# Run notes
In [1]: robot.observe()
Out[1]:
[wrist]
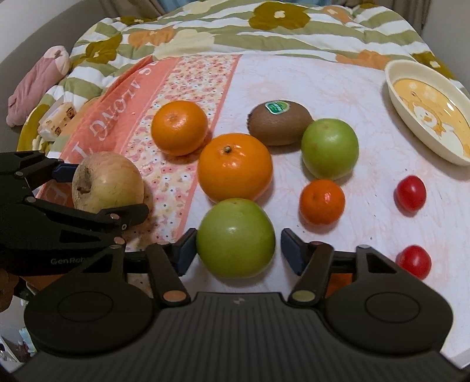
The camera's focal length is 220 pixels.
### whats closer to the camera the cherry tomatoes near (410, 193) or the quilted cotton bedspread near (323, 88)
The cherry tomatoes, by the look of it.

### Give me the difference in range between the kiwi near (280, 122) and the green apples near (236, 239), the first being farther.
Around 61 mm, I think.

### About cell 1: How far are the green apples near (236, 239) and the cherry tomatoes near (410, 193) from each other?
Straight line: 157 mm.

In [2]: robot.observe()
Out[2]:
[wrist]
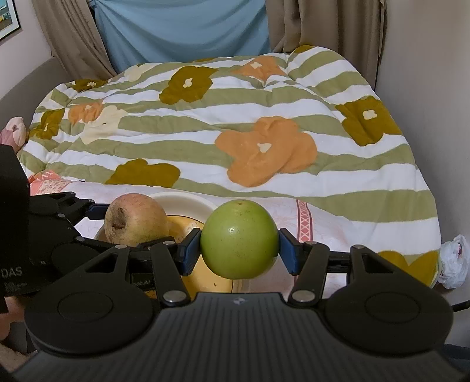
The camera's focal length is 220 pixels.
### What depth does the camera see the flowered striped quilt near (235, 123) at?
I'd estimate 668 mm.

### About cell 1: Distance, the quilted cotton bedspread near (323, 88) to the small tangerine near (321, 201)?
That's roughly 178 mm.

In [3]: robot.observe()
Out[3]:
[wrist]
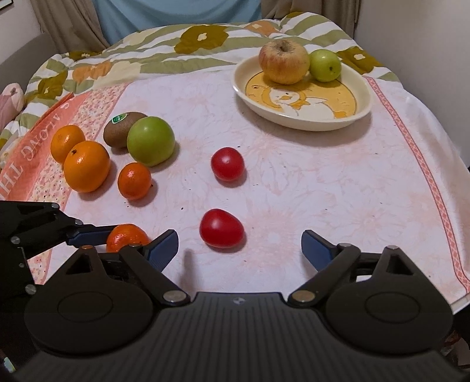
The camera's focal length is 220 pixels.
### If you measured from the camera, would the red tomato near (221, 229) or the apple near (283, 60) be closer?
The red tomato, it seems.

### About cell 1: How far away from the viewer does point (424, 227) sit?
Roughly 151 mm from the viewpoint.

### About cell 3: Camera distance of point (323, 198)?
198 mm from the camera.

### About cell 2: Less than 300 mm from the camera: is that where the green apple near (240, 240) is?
Yep.

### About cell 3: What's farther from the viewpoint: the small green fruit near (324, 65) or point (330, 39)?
It's point (330, 39).

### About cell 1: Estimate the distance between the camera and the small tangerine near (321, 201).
About 152 mm.

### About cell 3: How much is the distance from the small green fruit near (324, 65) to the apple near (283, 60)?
I'd say 70 mm.

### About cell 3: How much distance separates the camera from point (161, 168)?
Looks like 232 mm.

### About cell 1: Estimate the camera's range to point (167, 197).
205 mm or so.

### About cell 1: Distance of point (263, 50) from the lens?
About 641 mm.

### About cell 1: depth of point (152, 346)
Around 36 mm.

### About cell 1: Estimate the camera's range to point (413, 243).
The depth is 147 mm.

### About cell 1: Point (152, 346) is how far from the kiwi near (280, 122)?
185 mm or so.

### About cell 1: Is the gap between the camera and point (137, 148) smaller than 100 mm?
Nope.

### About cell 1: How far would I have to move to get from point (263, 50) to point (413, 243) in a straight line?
701 mm

